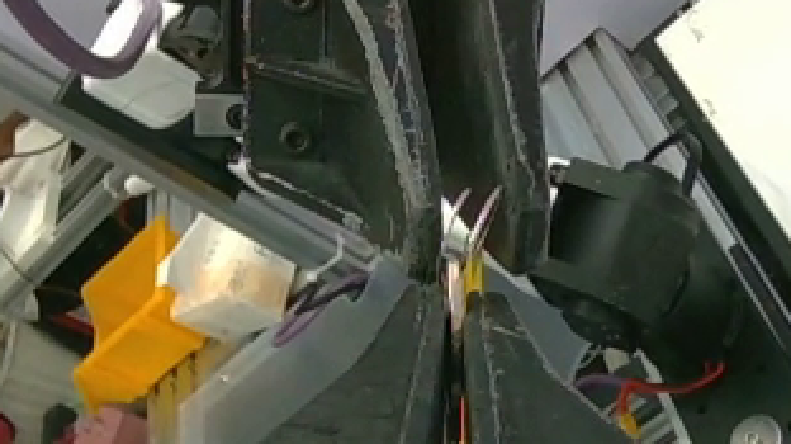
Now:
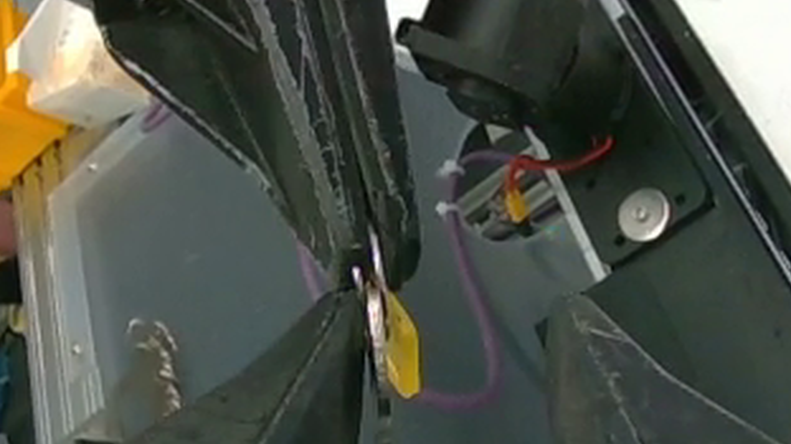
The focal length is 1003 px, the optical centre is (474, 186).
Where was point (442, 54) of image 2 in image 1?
[558, 276]
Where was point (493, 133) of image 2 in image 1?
[610, 362]
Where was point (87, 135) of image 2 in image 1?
[221, 348]
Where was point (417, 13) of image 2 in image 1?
hidden
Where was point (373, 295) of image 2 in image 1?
moved
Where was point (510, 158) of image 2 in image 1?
[623, 382]
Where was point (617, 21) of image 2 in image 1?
[728, 250]
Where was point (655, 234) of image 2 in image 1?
out of view
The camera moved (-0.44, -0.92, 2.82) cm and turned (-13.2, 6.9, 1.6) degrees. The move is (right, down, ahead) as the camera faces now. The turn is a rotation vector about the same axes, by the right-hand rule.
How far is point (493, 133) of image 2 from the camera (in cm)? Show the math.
In image 1: (610, 362)
Lens distortion: small
Without the rotation = (610, 362) rotated by (13.2, -6.9, -1.6) degrees = (488, 126)
Shift in y = 126 - 133 = -7 px, too small to triangulate
Depth: about 61.6 cm
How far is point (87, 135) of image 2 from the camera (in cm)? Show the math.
In image 1: (221, 348)
Lens distortion: small
Without the rotation = (221, 348) rotated by (13.2, -6.9, -1.6) degrees = (93, 126)
Shift in y = 126 - 135 = -9 px, too small to triangulate
Depth: about 90.4 cm
